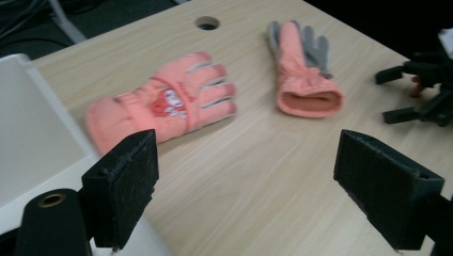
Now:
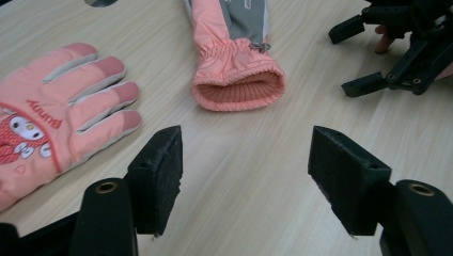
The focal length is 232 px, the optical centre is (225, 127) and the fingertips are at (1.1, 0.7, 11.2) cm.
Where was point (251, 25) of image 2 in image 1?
[320, 60]
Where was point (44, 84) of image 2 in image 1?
[186, 74]
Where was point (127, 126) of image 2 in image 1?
[230, 111]
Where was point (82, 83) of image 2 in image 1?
[206, 77]
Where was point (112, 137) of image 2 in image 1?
[221, 116]
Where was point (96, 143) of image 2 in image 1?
[212, 117]
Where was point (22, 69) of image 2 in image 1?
[174, 62]
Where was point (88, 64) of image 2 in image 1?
[209, 66]
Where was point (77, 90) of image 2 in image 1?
[203, 81]
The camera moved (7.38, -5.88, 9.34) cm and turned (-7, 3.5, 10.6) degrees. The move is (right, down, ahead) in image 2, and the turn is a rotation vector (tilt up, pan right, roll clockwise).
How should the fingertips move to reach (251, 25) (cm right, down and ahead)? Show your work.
Same point in image 1: (320, 60)
Lens distortion: small
Corrected for the turn = (320, 60) rotated by (7, -3.5, -10.6) degrees = (291, 14)
Parallax in x = 291 - 251 = 40 px
Pixels from centre = 291 - 225 = 66 px
Depth = (focal length * move right - pixels from centre * move ahead) / parallax = (232 * 7.38 - 66 * 9.34) / 40 = (1712.16 - 616.44) / 40 = 1095.72 / 40 = 27.4 cm
Right of the camera ~ 3.1 cm
Down from the camera ~ -12.2 cm
From the fingertips = (right, down, depth) - fingertips = (3.1, -12.2, 27.4) - (1.1, 0.7, 11.2) = (2.0, -12.9, 16.2) cm
Would closing now pinch that exact spot? no
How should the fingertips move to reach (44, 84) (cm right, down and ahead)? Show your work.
Same point in image 1: (186, 74)
Lens distortion: small
Corrected for the turn = (186, 74) rotated by (7, -3.5, -10.6) degrees = (157, 52)
Parallax in x = 157 - 44 = 113 px
Pixels from centre = 157 - 225 = -68 px
Depth = (focal length * move right - pixels from centre * move ahead) / parallax = (232 * 7.38 - (-68) * 9.34) / 113 = (1712.16 - (-635.12)) / 113 = 2347.28 / 113 = 20.8 cm
Right of the camera ~ -16.4 cm
Down from the camera ~ -3.9 cm
From the fingertips = (right, down, depth) - fingertips = (-16.4, -3.9, 20.8) - (1.1, 0.7, 11.2) = (-17.5, -4.6, 9.6) cm
Would closing now pinch that exact spot? no
